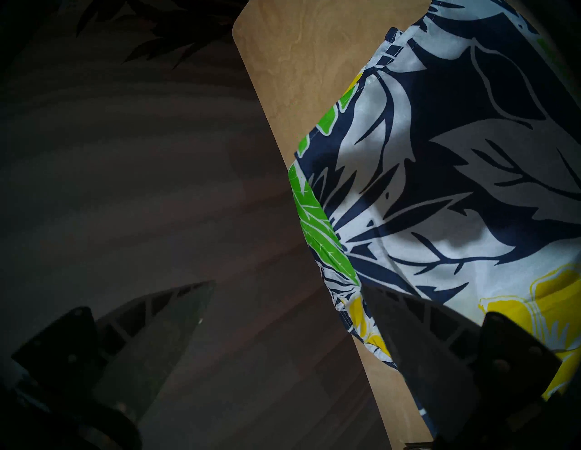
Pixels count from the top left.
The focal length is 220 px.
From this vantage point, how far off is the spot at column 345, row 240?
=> 199 mm.
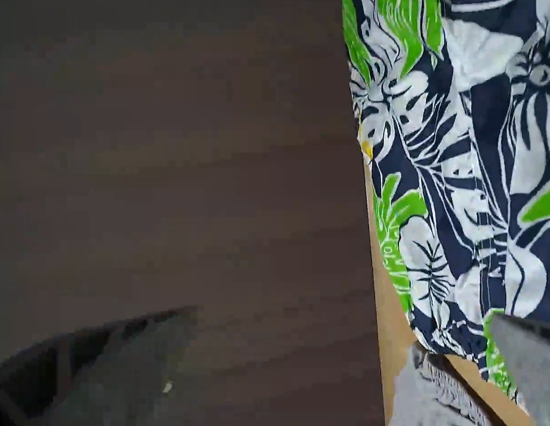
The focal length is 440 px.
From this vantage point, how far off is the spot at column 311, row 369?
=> 1401 mm.
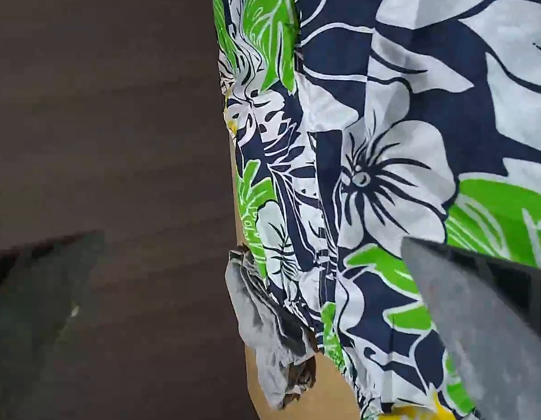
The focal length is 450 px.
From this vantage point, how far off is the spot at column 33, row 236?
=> 1208 mm.
